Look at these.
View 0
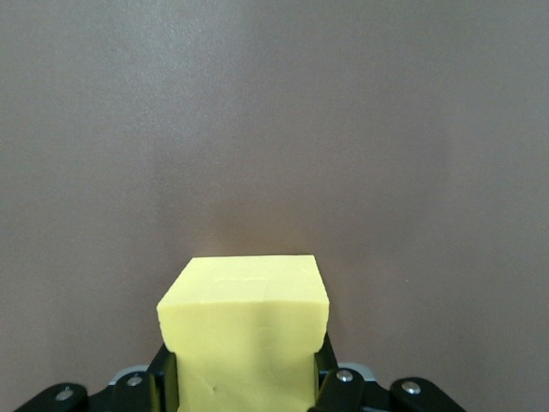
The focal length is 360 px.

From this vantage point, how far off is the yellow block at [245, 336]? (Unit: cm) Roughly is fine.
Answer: 13 centimetres.
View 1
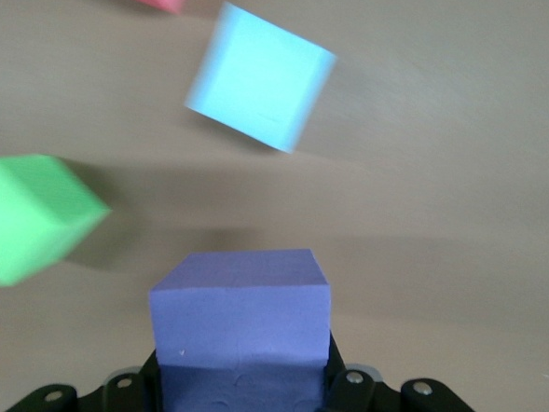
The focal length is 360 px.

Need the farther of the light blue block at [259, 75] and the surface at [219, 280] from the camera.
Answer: The light blue block at [259, 75].
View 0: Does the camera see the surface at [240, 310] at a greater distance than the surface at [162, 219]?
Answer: No.
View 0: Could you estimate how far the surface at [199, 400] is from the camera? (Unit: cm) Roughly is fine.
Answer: 13 centimetres.
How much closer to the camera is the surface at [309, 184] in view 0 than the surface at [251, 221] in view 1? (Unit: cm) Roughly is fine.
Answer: 10 centimetres.
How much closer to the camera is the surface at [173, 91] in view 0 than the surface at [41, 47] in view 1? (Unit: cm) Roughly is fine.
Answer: 9 centimetres.
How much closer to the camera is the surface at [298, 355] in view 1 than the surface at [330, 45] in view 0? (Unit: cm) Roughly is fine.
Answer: 6 centimetres.
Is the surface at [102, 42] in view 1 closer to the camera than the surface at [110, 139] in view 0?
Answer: No.
